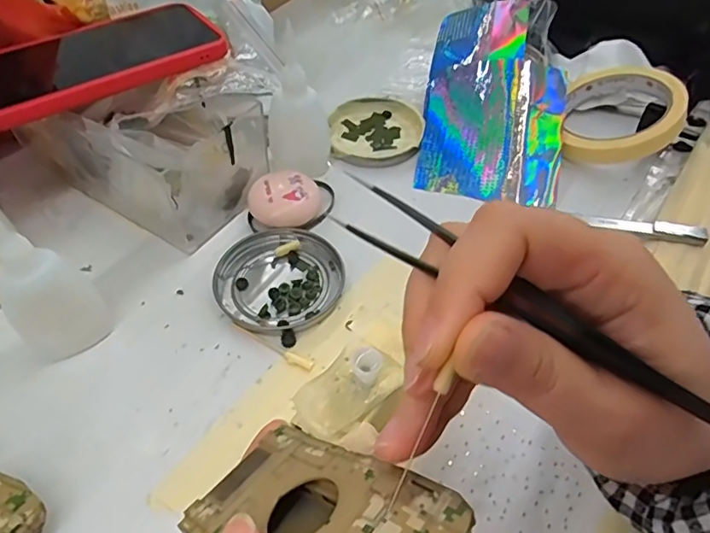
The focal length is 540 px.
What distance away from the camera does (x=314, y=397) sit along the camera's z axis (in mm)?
254

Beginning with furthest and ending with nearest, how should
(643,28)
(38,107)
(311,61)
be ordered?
1. (311,61)
2. (643,28)
3. (38,107)

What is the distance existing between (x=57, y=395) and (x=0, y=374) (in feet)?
0.118

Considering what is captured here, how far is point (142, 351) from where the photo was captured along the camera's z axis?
315 millimetres

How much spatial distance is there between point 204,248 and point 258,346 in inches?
3.37

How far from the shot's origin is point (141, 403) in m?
0.294

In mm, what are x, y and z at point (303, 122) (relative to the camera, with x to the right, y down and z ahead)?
(-36, -101, 381)

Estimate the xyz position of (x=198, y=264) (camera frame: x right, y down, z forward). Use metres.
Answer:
(-0.102, -0.001, 0.352)

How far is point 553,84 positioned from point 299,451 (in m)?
0.355

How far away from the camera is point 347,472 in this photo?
172 millimetres

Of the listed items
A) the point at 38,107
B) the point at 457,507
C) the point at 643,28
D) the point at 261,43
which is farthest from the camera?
the point at 643,28

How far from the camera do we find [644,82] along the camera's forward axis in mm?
431

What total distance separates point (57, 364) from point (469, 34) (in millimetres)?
395

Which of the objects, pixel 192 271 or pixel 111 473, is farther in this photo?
pixel 192 271

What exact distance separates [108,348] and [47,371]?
1.30 inches

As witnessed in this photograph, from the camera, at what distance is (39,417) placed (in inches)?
11.27

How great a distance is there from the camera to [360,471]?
6.68 inches

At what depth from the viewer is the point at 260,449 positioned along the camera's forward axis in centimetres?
20.1

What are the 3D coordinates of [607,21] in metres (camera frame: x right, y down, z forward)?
(0.224, -0.217, 0.481)

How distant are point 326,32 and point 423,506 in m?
0.526

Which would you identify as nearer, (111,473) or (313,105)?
(111,473)

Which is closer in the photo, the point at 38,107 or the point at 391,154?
the point at 38,107

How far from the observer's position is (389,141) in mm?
438
